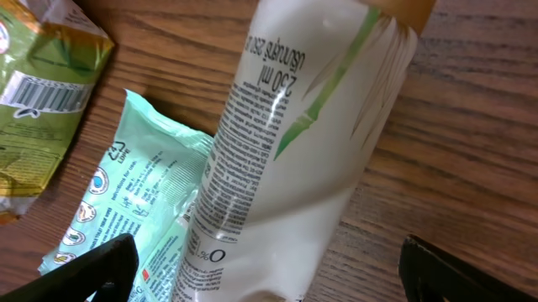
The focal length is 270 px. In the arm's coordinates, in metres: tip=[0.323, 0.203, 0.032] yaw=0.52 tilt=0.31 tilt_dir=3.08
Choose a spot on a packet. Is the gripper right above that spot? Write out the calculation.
Packet: pixel (55, 45)
Spot straight below the gripper: (288, 201)
Offset right in the picture: about -0.094 m
Offset up in the picture: about 0.071 m
Picture right, in the arm's axes = (cos(yaw), sin(yaw)) = (cos(0.52), sin(0.52)) = (0.868, 0.497)
Picture up, in the arm's axes = (-sin(yaw), cos(yaw)) = (-0.497, 0.868)
Move = offset right * picture right + offset up * picture up = -0.094 * (0.868, 0.497) + 0.071 * (-0.497, 0.868) = (-0.117, 0.015) m
New position = tip + move = (0.323, 0.203) + (-0.117, 0.015) = (0.206, 0.218) m
Distance to move = sqrt((-0.117)^2 + 0.015^2) = 0.118 m
Lined up (within 0.02 m)? 0.118 >= 0.02, so no
